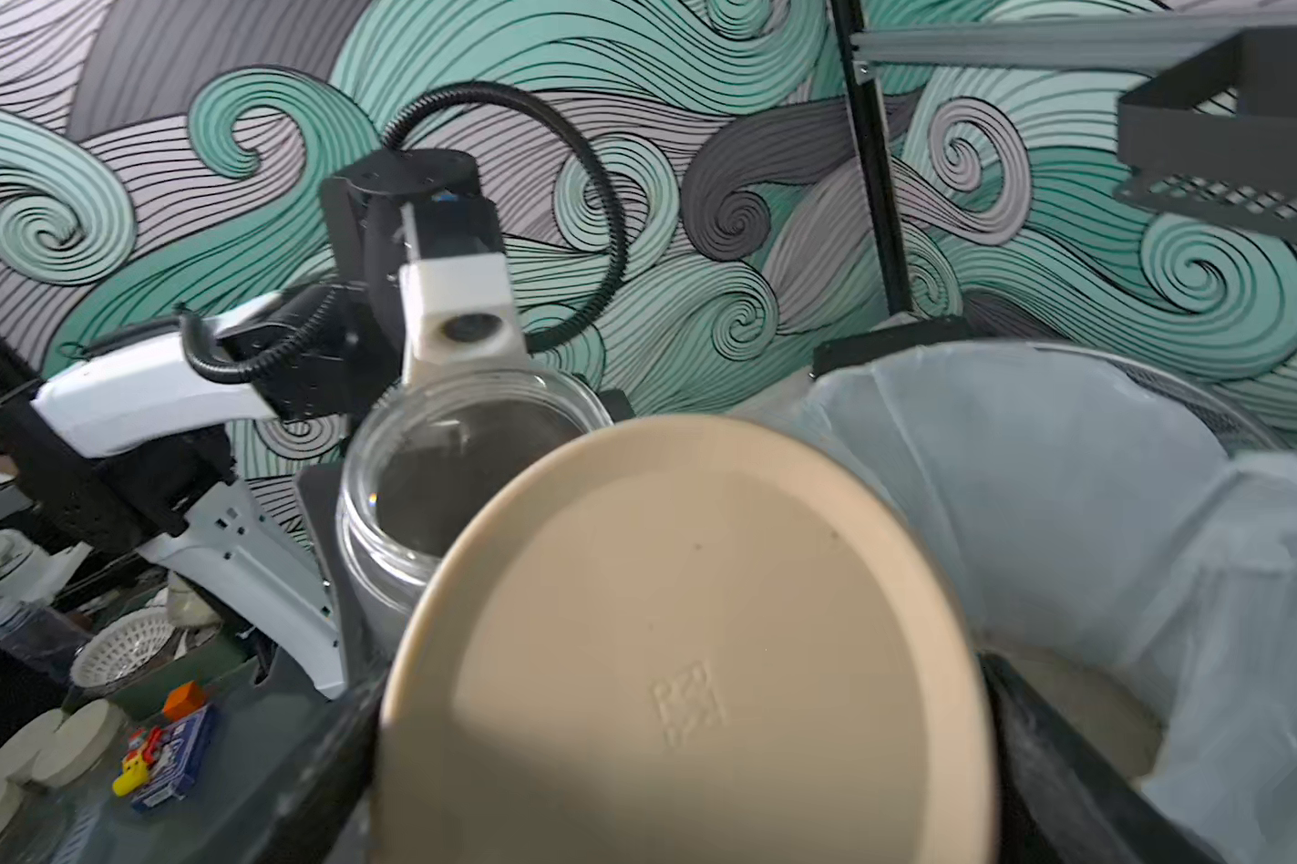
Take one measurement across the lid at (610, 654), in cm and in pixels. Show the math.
Real span ≈ 7.4 cm
Endpoints: (400, 654), (972, 654)
Apparent span = 972 - 400 = 572 px
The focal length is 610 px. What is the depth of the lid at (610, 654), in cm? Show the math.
Depth = focal length · real span / apparent span = 610 · 7.4 / 572 = 7.9 cm
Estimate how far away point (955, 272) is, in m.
0.846
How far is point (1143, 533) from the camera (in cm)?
34.0
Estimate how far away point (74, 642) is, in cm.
85.9
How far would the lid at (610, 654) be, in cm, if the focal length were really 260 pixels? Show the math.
Depth = focal length · real span / apparent span = 260 · 7.4 / 572 = 3.4 cm
